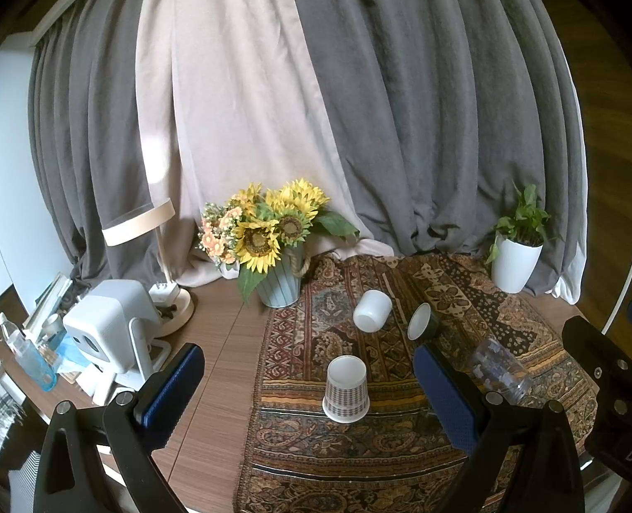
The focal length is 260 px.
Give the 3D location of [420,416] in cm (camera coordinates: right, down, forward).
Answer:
(16.0, 23.7, 30.3)

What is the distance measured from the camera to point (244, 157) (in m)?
0.54

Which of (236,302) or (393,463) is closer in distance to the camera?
(393,463)

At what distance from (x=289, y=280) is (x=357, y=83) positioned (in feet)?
1.50

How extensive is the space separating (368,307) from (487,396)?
16.02 inches

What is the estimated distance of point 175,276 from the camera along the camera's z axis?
692mm

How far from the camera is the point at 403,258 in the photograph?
0.67m

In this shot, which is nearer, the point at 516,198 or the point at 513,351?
the point at 513,351

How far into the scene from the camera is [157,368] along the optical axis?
41.1 centimetres

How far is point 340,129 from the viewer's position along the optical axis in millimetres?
557

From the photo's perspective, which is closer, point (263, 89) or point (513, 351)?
point (513, 351)

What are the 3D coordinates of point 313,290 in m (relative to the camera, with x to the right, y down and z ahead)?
(-0.006, 0.085, 0.628)

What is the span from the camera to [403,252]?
26.81 inches

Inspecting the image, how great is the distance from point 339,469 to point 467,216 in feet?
1.93

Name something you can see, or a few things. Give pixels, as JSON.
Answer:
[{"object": "clear bottle", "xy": [501, 369]}]

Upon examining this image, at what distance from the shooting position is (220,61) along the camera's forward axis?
0.42 m

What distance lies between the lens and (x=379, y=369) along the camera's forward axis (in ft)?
1.31

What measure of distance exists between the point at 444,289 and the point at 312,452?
48.5cm
